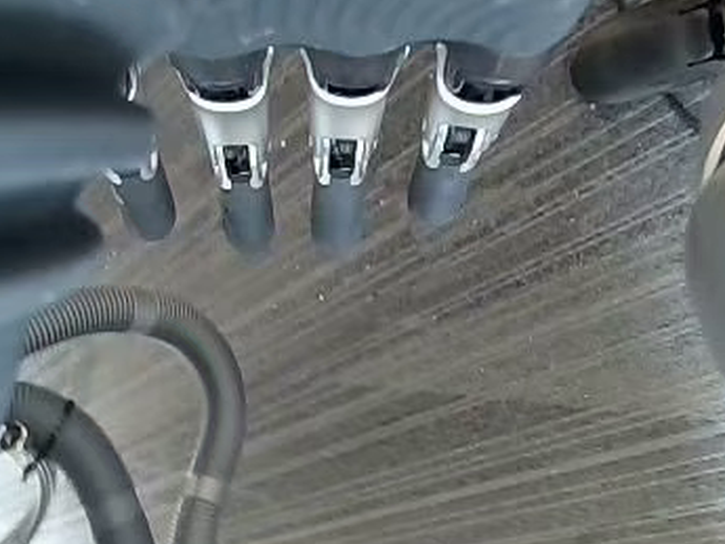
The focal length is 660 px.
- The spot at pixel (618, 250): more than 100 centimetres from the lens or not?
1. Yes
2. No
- 2.
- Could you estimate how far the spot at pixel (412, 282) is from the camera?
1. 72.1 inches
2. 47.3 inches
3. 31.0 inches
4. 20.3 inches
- 3.
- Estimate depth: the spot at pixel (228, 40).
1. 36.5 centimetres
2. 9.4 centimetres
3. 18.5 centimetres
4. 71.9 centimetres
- 2.
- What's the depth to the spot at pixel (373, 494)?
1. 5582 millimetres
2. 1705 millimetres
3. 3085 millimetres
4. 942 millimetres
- 4.
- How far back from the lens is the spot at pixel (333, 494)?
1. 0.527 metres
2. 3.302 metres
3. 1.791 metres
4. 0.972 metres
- 4.
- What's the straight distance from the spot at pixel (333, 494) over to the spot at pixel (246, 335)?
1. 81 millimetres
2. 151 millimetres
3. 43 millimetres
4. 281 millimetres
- 4.
